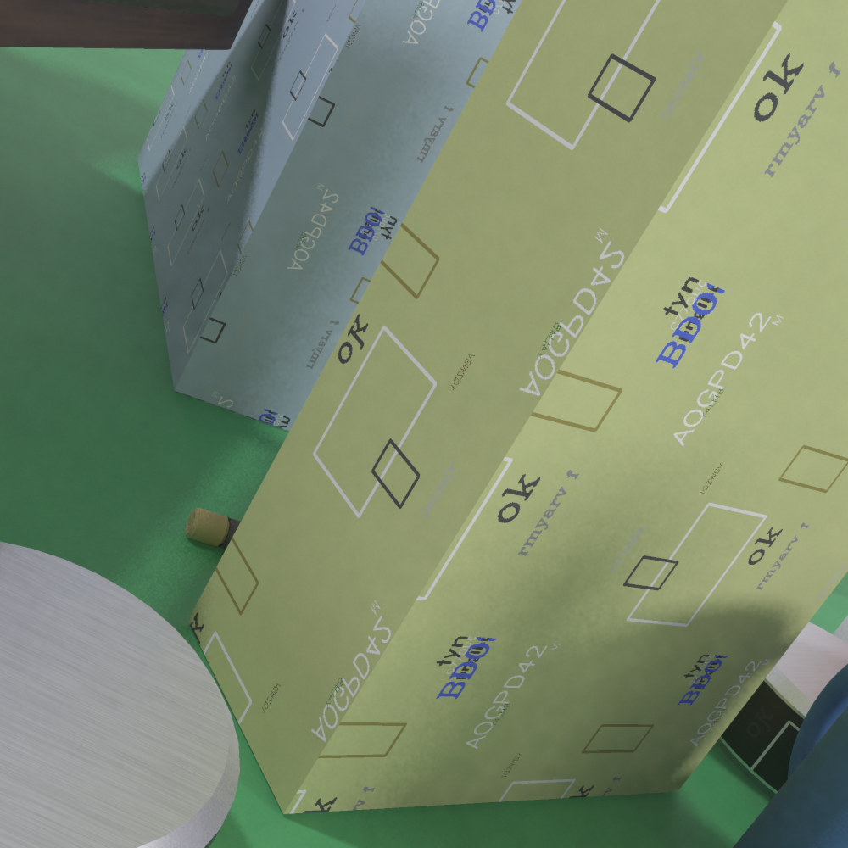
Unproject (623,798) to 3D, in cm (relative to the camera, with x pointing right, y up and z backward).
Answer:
(5.7, -10.7, -33.0)

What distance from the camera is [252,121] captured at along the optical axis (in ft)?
1.448

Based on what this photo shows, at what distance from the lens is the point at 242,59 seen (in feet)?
1.616

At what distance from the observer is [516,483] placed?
22.7 cm

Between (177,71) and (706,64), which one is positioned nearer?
(706,64)

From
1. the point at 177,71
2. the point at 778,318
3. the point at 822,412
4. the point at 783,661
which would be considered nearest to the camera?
the point at 778,318

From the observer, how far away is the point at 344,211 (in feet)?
1.296

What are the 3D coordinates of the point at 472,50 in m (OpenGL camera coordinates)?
(0.016, 0.123, -0.379)

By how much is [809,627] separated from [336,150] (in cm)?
24.4

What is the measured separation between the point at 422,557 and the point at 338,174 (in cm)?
19.3

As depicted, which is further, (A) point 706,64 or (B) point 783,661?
(B) point 783,661

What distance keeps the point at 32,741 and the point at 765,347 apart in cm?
16.1

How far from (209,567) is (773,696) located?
18.6cm

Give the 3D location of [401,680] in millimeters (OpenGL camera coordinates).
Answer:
(-5, -55, -246)

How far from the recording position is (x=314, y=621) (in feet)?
0.841

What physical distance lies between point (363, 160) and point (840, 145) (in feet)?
0.660

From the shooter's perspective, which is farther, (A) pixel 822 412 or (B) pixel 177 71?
(B) pixel 177 71

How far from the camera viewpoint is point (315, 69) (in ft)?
1.270

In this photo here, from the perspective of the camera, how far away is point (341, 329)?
417mm

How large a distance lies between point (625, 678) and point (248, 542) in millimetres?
101

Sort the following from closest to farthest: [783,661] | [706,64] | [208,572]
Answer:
[706,64], [208,572], [783,661]

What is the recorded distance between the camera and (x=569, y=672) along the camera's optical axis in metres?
0.277

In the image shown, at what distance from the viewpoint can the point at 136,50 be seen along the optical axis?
0.931 metres
